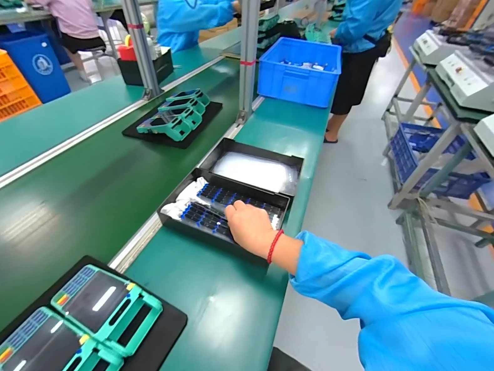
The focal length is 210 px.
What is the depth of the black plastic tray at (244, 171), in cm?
61.6
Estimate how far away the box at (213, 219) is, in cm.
50.5
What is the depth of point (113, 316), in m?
0.307
